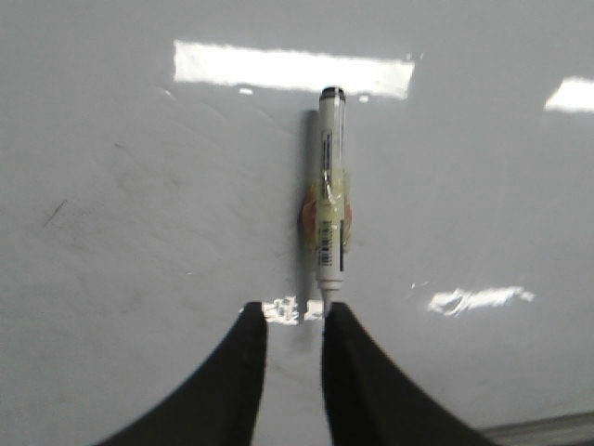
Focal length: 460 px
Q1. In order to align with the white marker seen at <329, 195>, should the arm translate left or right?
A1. right

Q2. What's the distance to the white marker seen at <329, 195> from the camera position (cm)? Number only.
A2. 25.1

